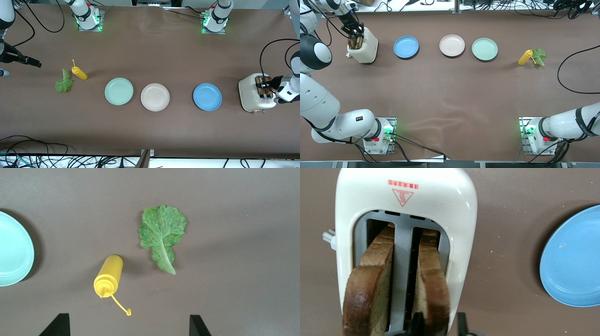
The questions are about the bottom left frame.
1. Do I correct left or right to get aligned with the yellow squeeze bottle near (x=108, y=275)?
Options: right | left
left
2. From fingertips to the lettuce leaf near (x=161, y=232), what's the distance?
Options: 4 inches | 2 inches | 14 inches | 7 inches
14 inches
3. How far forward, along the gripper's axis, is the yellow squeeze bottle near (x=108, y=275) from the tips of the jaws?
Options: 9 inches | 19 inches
9 inches
